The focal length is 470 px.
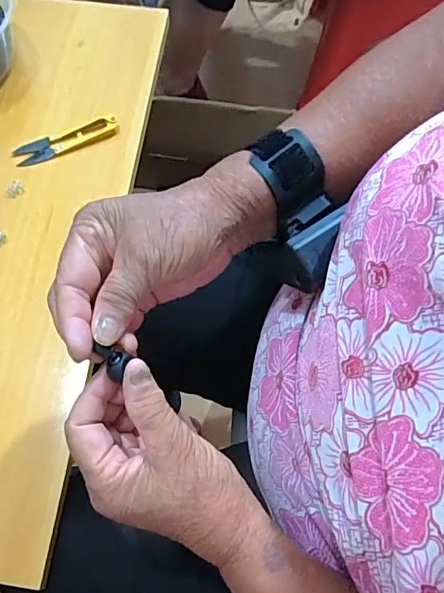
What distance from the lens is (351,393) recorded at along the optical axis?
0.234 metres

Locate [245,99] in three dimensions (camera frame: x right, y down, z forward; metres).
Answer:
(0.045, -0.431, 1.203)

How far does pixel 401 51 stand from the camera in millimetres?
323

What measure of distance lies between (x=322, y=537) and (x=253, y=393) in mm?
112

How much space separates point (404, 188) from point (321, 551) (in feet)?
0.708

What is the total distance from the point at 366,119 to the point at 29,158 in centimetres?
32.5

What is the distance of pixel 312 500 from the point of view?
0.279 meters

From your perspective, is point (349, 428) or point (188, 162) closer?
point (349, 428)

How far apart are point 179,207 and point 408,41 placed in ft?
0.580

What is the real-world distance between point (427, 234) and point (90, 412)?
19.1 centimetres

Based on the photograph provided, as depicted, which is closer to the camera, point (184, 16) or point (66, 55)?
point (66, 55)

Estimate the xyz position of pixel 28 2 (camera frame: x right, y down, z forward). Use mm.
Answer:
(-217, -308, 569)

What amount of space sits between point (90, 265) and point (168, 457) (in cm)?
11.7

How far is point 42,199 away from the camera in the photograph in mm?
464

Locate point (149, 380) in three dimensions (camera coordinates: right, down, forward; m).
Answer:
(-0.042, 0.051, 0.258)

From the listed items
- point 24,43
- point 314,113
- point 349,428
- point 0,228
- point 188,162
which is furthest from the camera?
point 188,162

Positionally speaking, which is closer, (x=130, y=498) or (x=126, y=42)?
(x=130, y=498)

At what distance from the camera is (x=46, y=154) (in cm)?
48.6

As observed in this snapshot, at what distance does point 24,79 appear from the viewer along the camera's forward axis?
52.5 centimetres

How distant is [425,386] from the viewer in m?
0.211

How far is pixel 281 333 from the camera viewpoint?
13.10 inches

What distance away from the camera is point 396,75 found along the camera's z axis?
31.8cm

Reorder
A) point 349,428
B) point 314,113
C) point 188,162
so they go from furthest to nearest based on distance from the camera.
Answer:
point 188,162, point 314,113, point 349,428
